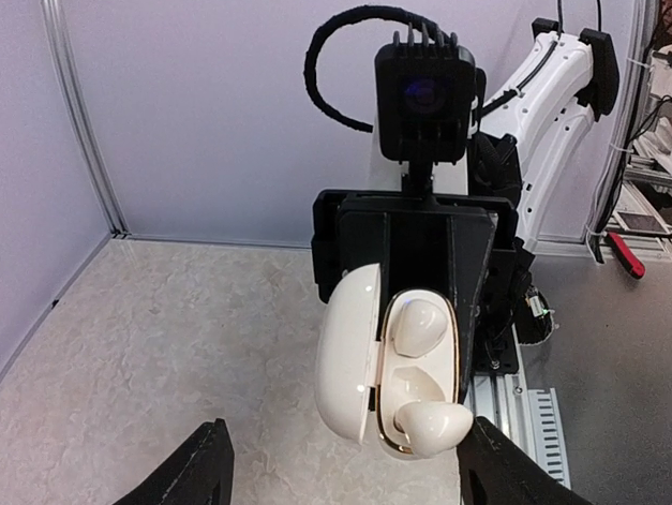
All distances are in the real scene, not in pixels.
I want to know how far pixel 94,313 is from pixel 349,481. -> About 501mm.
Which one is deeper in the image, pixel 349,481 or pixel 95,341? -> Pixel 95,341.
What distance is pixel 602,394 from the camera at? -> About 387mm.
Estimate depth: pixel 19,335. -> About 518mm.
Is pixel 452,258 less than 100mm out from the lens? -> No.
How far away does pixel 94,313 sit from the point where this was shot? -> About 562mm.
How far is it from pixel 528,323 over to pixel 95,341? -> About 668mm.
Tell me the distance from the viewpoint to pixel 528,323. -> About 499mm.
